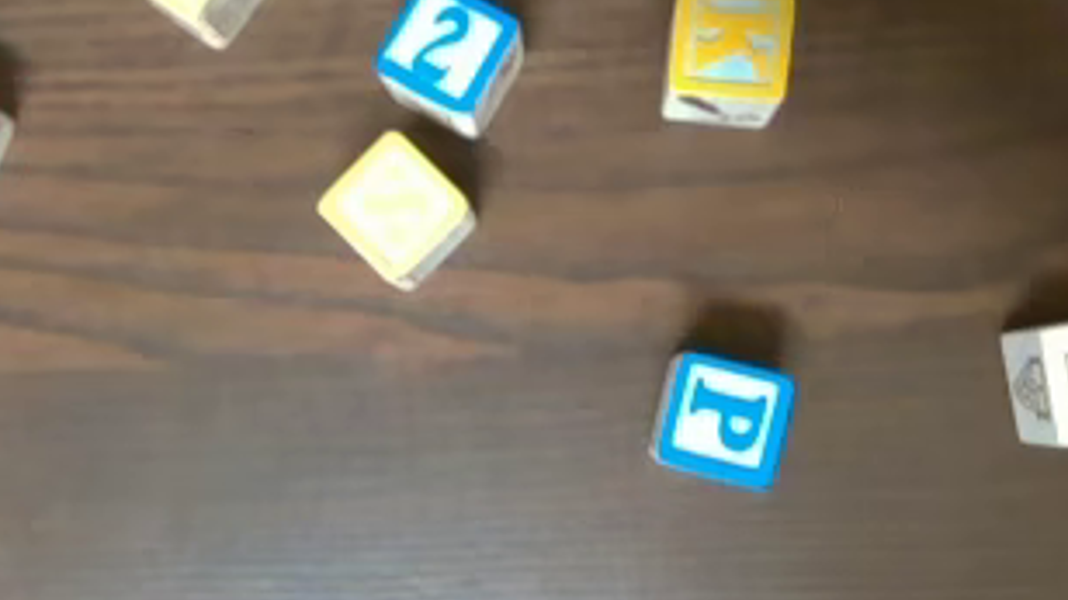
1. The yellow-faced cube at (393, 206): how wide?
0.034 m
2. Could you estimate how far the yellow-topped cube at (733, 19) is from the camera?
0.293 m
